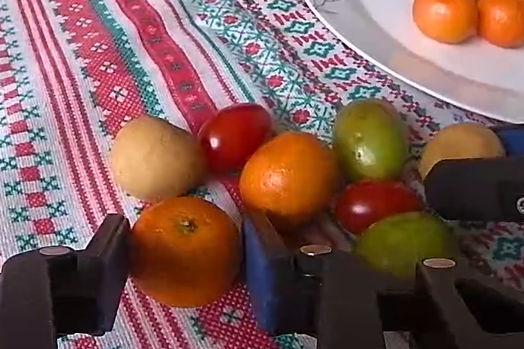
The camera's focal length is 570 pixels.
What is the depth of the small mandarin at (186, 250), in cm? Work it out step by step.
Physical span ≈ 3.0 cm
Endpoints: (185, 308), (187, 196)
Span in pixels = √((187 − 185)² + (308 − 196)²) = 112 px
Depth = focal length × physical span / span in pixels = 570 × 3.0 / 112 = 15.3 cm
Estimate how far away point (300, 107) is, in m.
0.22
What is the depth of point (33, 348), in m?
0.07
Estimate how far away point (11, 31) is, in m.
0.26
